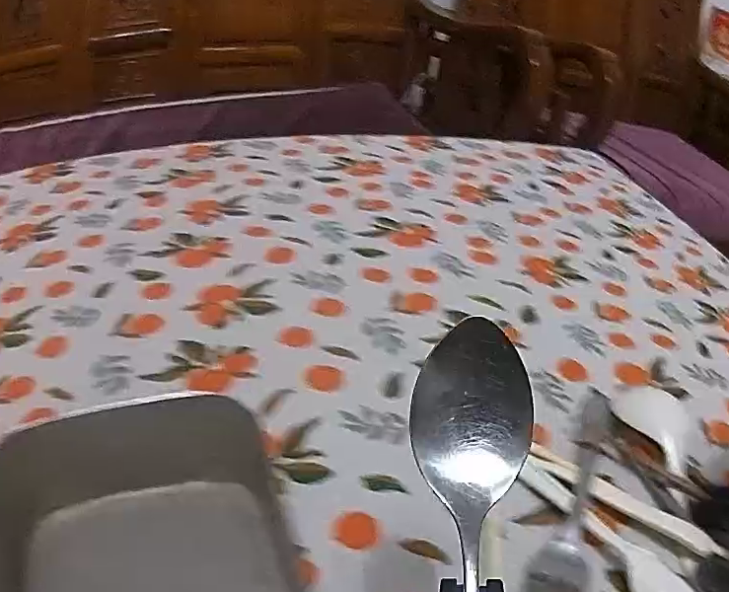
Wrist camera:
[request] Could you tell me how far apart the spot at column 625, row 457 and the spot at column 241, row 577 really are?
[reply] Approx. 8.6 in.
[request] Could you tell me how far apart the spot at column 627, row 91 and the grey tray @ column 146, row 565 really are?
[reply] Approx. 62.0 in.
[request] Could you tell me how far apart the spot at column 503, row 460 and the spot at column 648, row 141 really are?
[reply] Approx. 53.8 in.
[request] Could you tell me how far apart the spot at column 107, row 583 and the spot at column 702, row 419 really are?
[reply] Approx. 14.1 in.
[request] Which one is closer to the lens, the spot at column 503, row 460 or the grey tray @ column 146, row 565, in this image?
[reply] The spot at column 503, row 460.
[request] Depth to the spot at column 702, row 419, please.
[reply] Approx. 13.6 in.
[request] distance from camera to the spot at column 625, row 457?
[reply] Approx. 12.2 in.
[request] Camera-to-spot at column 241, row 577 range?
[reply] Approx. 9.1 in.
